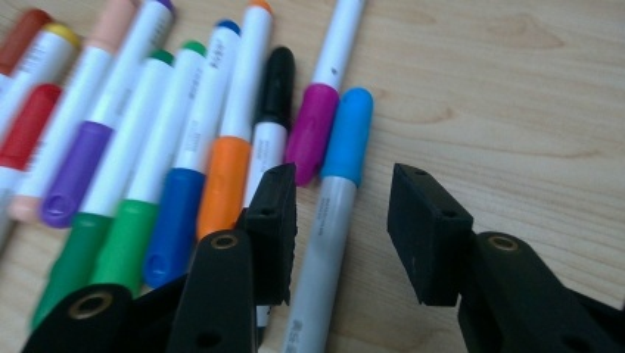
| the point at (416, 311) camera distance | 12 centimetres. |
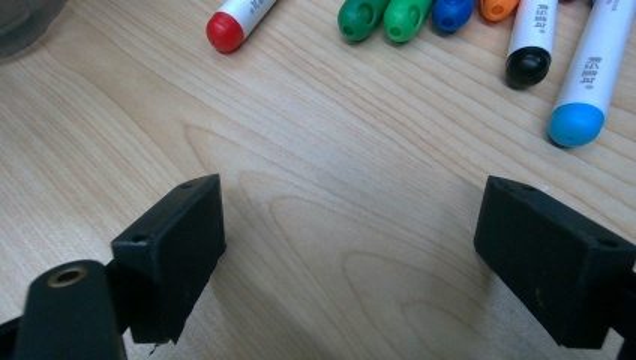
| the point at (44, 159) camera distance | 12 centimetres. |
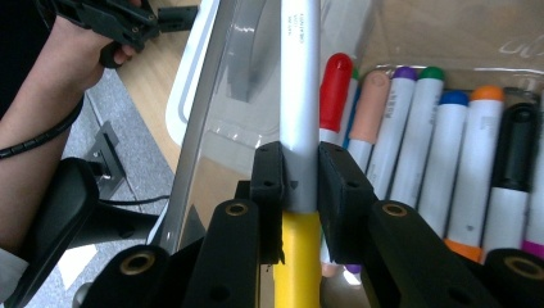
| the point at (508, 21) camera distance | 17 centimetres. |
